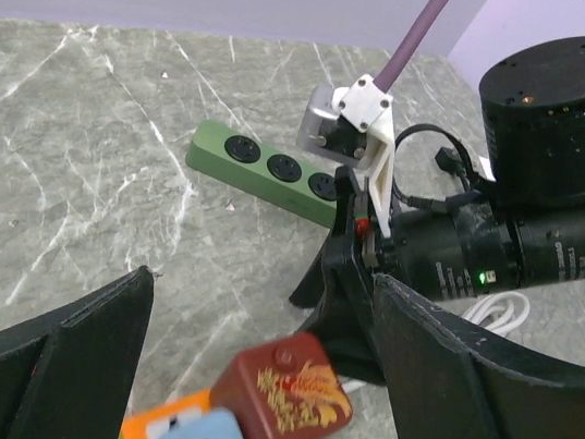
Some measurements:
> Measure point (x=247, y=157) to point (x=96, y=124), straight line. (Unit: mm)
Best guess: 149 mm.
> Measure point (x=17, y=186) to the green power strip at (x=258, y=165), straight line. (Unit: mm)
Best guess: 206 mm.
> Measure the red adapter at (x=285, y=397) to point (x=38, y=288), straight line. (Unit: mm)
Best guess: 195 mm.
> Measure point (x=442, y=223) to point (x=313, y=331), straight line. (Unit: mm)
Best guess: 96 mm.
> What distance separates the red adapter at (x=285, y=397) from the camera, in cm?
Somewhere near 21.8 cm.
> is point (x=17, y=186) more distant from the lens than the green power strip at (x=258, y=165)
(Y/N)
N.
